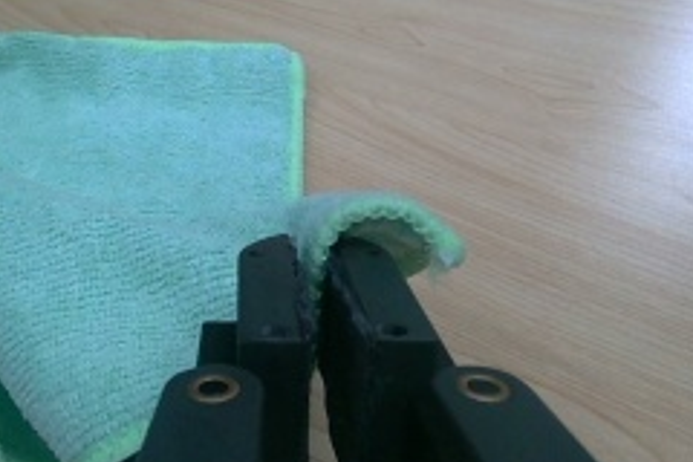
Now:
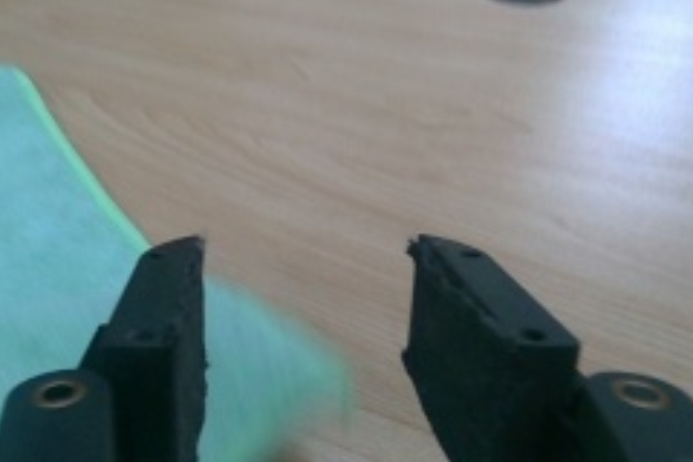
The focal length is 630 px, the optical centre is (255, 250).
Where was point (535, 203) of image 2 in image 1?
[663, 179]
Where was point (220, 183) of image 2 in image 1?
[340, 142]
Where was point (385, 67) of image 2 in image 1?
[501, 38]
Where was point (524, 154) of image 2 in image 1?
[650, 130]
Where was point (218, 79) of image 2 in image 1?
[331, 41]
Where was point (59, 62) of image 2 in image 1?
[172, 17]
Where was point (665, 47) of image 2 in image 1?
out of view
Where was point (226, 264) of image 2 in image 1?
hidden
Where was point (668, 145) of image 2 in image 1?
out of view
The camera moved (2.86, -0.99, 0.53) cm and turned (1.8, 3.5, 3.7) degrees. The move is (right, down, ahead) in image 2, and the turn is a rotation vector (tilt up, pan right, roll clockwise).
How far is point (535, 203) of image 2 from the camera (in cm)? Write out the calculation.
In image 1: (663, 179)
Lens distortion: small
Corrected for the turn = (663, 179) rotated by (-1.8, -3.5, -3.7) degrees = (605, 177)
Parallax in x = 605 - 535 = 70 px
Pixels from centre = 605 - 255 = 350 px
Depth = (focal length * move right - pixels from centre * move ahead) / parallax = (630 * 2.86 - 350 * 0.53) / 70 = (1801.8 - 185.5) / 70 = 1616.3 / 70 = 23.1 cm
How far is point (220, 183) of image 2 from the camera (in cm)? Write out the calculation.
In image 1: (340, 142)
Lens distortion: small
Corrected for the turn = (340, 142) rotated by (-1.8, -3.5, -3.7) degrees = (294, 159)
Parallax in x = 294 - 220 = 74 px
Pixels from centre = 294 - 255 = 39 px
Depth = (focal length * move right - pixels from centre * move ahead) / parallax = (630 * 2.86 - 39 * 0.53) / 74 = (1801.8 - 20.67) / 74 = 1781.13 / 74 = 24.1 cm
